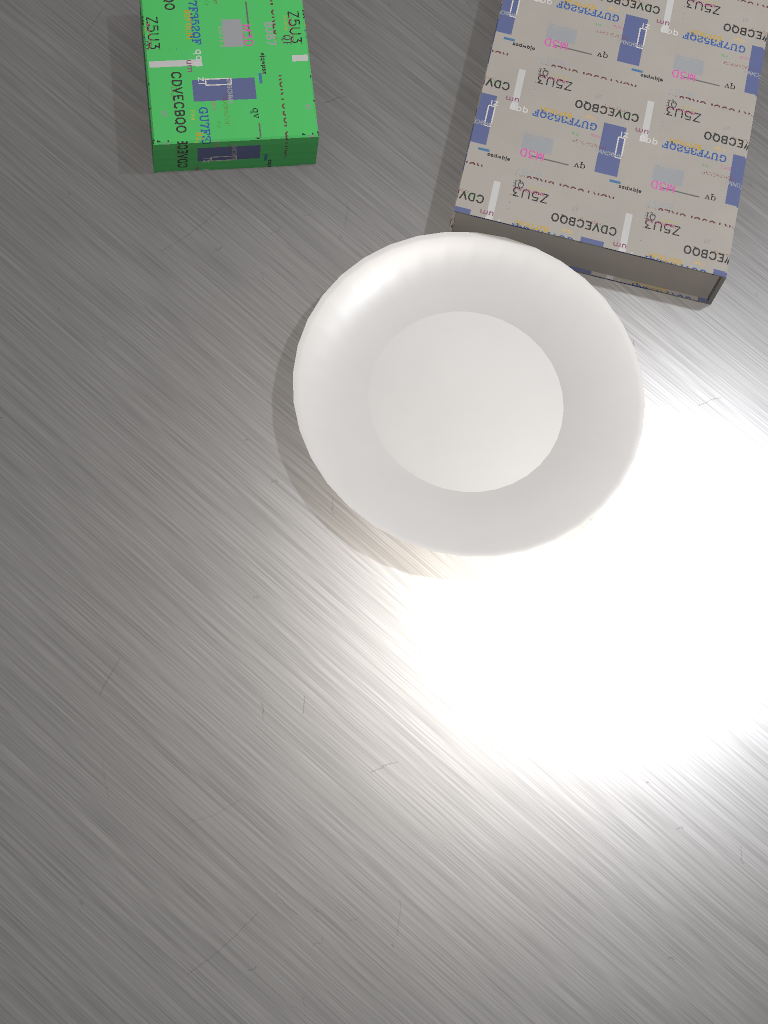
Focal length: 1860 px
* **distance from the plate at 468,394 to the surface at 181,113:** 7.2 inches
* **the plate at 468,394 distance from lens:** 33.0 inches
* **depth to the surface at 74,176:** 33.9 inches
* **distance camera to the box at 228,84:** 33.7 inches
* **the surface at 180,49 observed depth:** 33.8 inches
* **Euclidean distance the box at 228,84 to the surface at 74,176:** 3.3 inches
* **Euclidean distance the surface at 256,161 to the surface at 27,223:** 4.3 inches
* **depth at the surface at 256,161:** 34.1 inches
